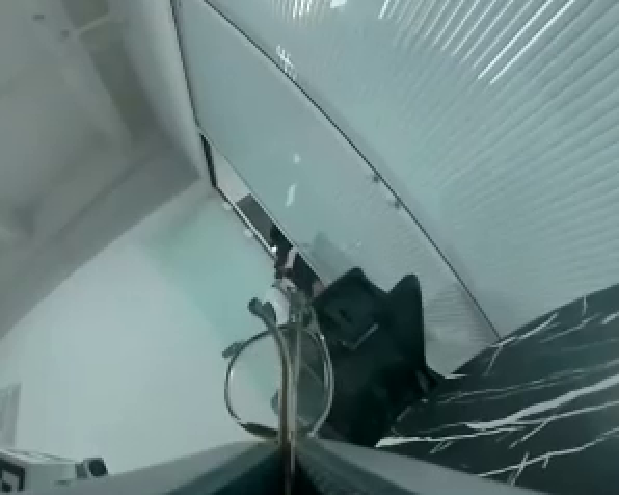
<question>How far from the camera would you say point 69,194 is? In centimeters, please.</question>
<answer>Roughly 273.8 centimeters.</answer>
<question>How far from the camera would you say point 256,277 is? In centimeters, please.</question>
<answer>Roughly 274.2 centimeters.</answer>
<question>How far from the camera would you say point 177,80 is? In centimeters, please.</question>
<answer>Roughly 173.9 centimeters.</answer>
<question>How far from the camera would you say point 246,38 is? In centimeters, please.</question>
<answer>Roughly 97.5 centimeters.</answer>
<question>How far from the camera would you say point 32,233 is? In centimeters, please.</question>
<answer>Roughly 252.7 centimeters.</answer>
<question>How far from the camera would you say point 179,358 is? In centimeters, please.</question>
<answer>Roughly 239.7 centimeters.</answer>
